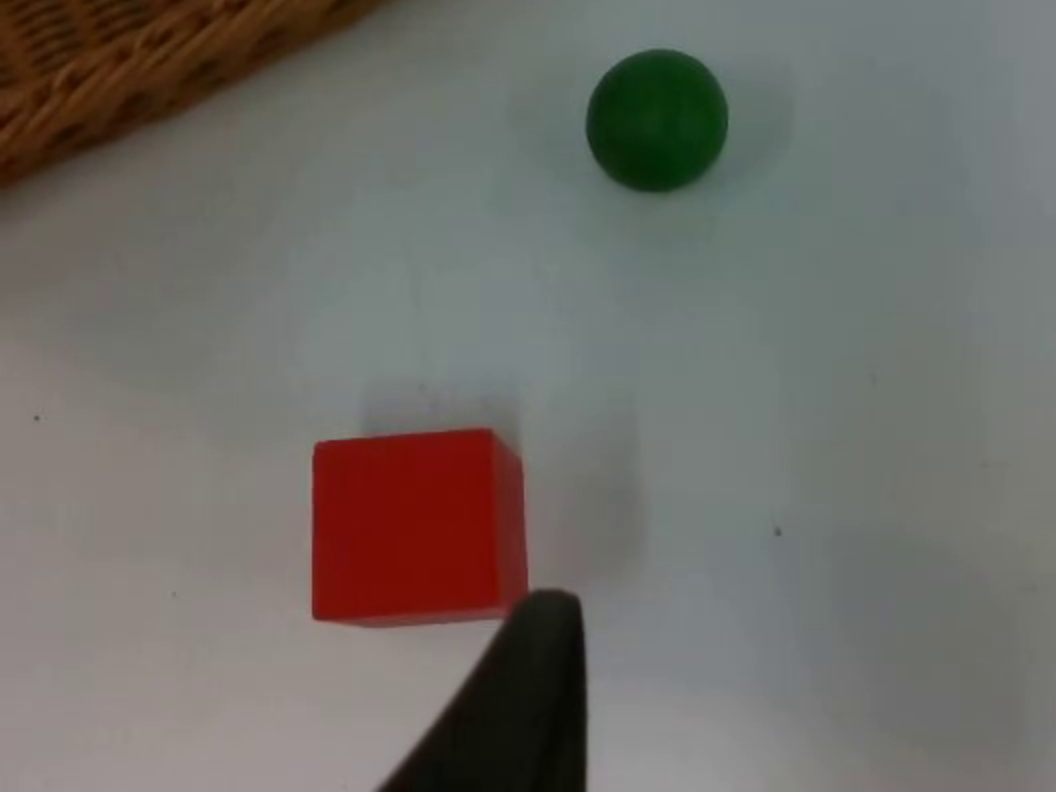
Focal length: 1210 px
Query: Printing this photo line by line beginning at the top, would the green ball start printing later than the red cube located at <415, 513>?
[A] yes [B] no
Result: B
Query: From the camera's perspective, is 'to the right of the red cube located at <415, 513>' a wrong description of where the green ball is?
[A] no [B] yes
Result: A
Query: If the green ball were pulled directly toward the red cube located at <415, 513>, would it move to the left or right in the image?
[A] right [B] left
Result: B
Query: Which side of the photo, bottom or top, should a crop start from so that the green ball disappears before the red cube located at <415, 513>?
[A] bottom [B] top
Result: B
